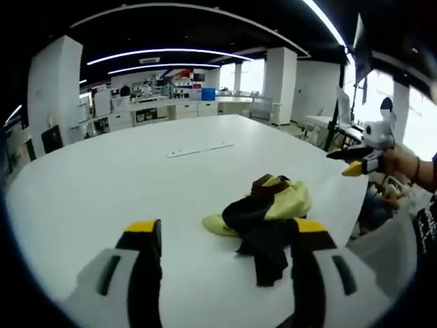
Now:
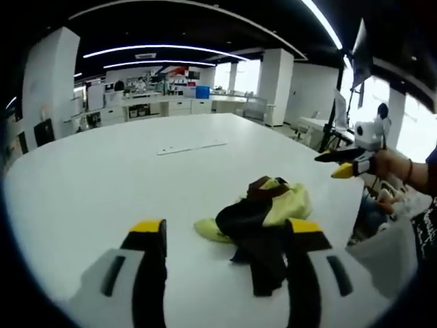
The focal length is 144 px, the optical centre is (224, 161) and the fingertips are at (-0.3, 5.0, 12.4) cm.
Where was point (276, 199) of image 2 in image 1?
[278, 196]
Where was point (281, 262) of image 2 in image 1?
[282, 254]
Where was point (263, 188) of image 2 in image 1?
[266, 185]
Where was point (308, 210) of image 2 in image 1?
[307, 205]
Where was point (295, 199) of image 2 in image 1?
[296, 195]
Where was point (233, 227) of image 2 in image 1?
[238, 222]
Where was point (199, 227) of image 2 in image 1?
[207, 223]
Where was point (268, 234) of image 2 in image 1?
[269, 228]
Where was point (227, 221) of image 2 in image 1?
[232, 216]
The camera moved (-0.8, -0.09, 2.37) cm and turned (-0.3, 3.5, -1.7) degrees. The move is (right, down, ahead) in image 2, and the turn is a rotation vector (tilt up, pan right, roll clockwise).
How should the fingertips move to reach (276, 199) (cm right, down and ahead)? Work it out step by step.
Same point in image 1: (278, 196)
Lens distortion: small
With the camera's turn undone = (278, 196) rotated by (0.3, -3.5, 1.7) degrees = (267, 196)
Parallax in x = 267 - 276 = -9 px, too small to triangulate
Estimated depth ≈ 23.5 cm
Right of the camera ≈ 9.2 cm
Down from the camera ≈ 6.7 cm
Offset = (right, down, depth) - fingertips = (9.2, 6.7, 23.5) - (-0.3, 5.0, 12.4) = (9.5, 1.7, 11.1) cm
Between the fingers? no
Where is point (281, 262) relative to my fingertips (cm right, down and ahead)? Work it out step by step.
Same point in image 1: (282, 254)
Lens distortion: too large to triangulate
Estimated depth ≈ 15.2 cm
Right of the camera ≈ 8.0 cm
Down from the camera ≈ 13.9 cm
Offset = (right, down, depth) - fingertips = (8.0, 13.9, 15.2) - (-0.3, 5.0, 12.4) = (8.3, 8.9, 2.8) cm
Between the fingers? no
